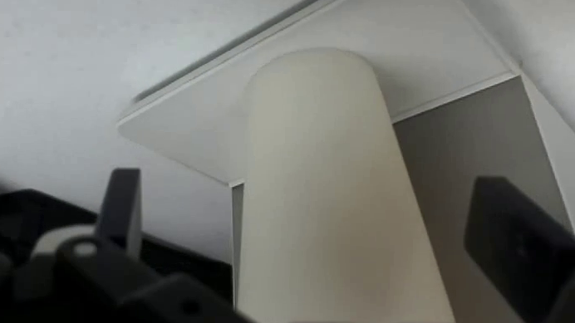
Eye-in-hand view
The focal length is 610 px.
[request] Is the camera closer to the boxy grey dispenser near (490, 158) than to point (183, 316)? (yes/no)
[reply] no
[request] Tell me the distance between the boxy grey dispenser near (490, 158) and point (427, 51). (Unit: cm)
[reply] It's about 5.7 centimetres.
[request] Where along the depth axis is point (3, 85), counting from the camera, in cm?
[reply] Looks like 31.2 centimetres.
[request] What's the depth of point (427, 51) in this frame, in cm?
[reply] 28.0 centimetres, roughly.
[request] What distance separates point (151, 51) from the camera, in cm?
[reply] 29.6 centimetres or so.
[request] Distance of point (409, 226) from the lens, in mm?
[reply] About 236 millimetres.
